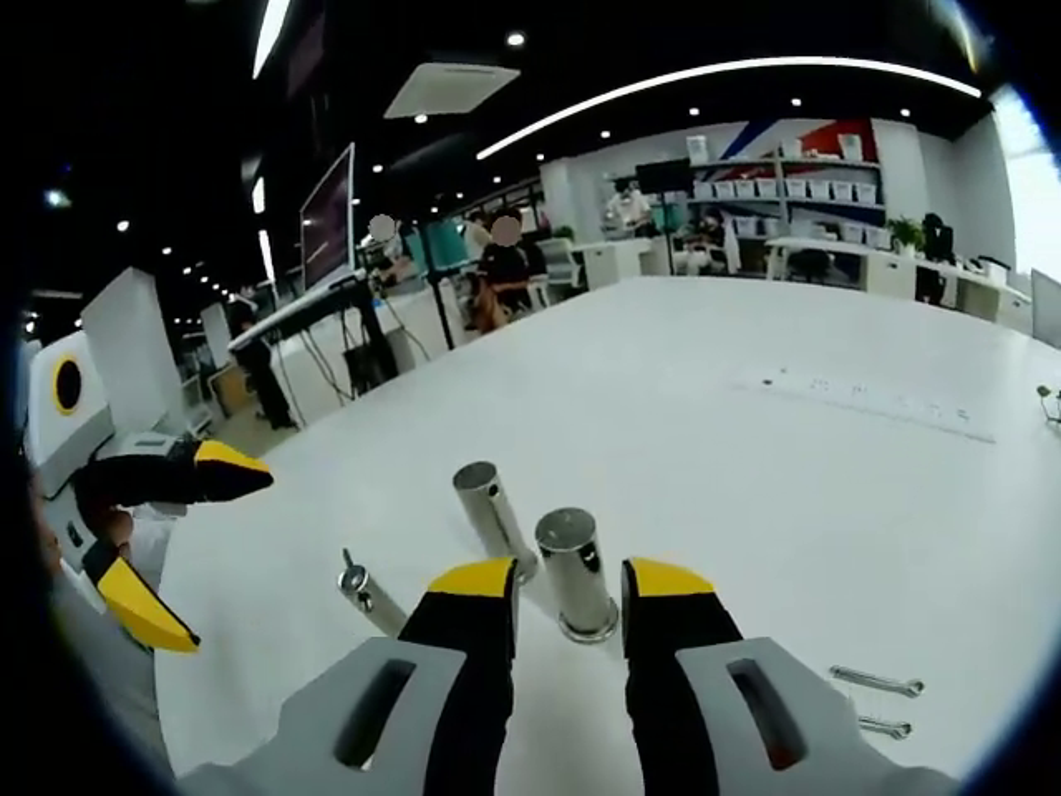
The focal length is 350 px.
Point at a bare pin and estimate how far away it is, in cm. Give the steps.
Position in the image: (491, 511)
Opposite edges: (477, 533), (515, 515)
Apparent span = √((515 − 477)² + (533 − 515)²) = 42 px
Physical span ≈ 1.8 cm
Depth = focal length × physical span ÷ apparent span = 350 × 1.8 ÷ 42 = 15.0 cm
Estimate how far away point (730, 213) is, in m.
4.035
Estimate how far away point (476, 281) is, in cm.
221.3
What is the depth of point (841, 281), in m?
2.648
